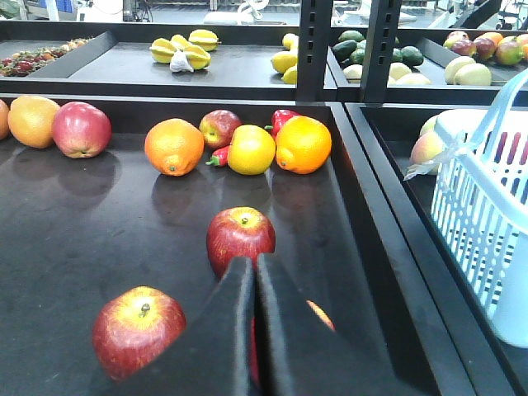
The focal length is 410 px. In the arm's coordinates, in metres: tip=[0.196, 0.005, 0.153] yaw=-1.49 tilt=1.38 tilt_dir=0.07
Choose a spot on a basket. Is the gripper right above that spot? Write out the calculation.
Basket: at (479, 210)
Spot straight below the gripper: (253, 283)
Error right in the picture: about 0.239 m
Error up in the picture: about 0.246 m
Picture right, in the arm's axes = (cos(yaw), sin(yaw)) = (cos(-1.49), sin(-1.49)) = (0.081, -0.997)
Picture up, in the arm's axes = (-sin(yaw), cos(yaw)) = (0.997, 0.081)
Move = error right * picture right + error up * picture up = 0.239 * (0.081, -0.997) + 0.246 * (0.997, 0.081) = (0.265, -0.218) m
Target = tip + move = (0.196, 0.005) + (0.265, -0.218) = (0.461, -0.213) m
Length of the move = sqrt(0.265^2 + (-0.218)^2) = 0.343 m
Lined up (within 0.02 m)? 0.343 >= 0.02, so no
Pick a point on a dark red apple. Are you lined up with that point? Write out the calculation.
Dark red apple: at (239, 231)
Spot straight below the gripper: (253, 283)
Error right in the picture: about -0.004 m
Error up in the picture: about 0.243 m
Picture right, in the arm's axes = (cos(yaw), sin(yaw)) = (cos(-1.49), sin(-1.49)) = (0.081, -0.997)
Picture up, in the arm's axes = (-sin(yaw), cos(yaw)) = (0.997, 0.081)
Move = error right * picture right + error up * picture up = -0.004 * (0.081, -0.997) + 0.243 * (0.997, 0.081) = (0.242, 0.024) m
Target = tip + move = (0.196, 0.005) + (0.242, 0.024) = (0.438, 0.029) m
Length of the move = sqrt(0.242^2 + 0.024^2) = 0.243 m
Lined up (within 0.02 m)? 0.243 >= 0.02, so no
